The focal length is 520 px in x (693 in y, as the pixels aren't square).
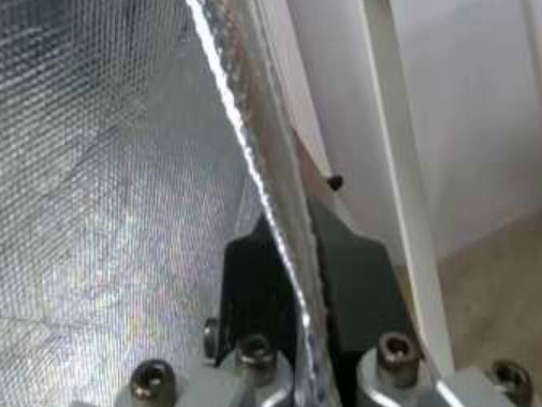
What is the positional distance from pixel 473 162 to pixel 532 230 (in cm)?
19.9

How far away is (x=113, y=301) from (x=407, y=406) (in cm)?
12.4

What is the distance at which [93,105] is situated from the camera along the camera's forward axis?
17.3 centimetres

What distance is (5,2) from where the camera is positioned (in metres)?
0.15

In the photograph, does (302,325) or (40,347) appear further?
(40,347)

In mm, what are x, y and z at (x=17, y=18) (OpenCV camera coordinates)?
(-78, -42, 156)

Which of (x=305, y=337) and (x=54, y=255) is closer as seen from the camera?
(x=305, y=337)

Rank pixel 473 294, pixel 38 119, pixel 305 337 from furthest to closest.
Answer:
pixel 473 294 > pixel 38 119 > pixel 305 337

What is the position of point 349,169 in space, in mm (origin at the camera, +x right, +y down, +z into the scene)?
(215, -70, 1461)

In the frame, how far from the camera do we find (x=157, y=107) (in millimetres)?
177

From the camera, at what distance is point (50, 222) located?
0.578 feet

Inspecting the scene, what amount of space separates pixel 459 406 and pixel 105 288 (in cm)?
13.7

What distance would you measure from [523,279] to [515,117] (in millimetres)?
377

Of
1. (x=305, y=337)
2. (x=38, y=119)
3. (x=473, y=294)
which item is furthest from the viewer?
(x=473, y=294)

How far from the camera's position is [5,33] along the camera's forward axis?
15.6 centimetres

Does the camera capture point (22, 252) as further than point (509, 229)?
No

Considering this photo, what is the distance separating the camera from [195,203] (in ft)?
0.61

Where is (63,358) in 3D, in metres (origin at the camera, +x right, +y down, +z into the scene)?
(-0.074, 0.041, 0.181)

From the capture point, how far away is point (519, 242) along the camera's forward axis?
138.3 centimetres

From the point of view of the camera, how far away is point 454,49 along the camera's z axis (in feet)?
4.57

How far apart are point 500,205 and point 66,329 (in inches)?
58.14

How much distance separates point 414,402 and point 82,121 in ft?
0.42

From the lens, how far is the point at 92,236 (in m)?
0.18
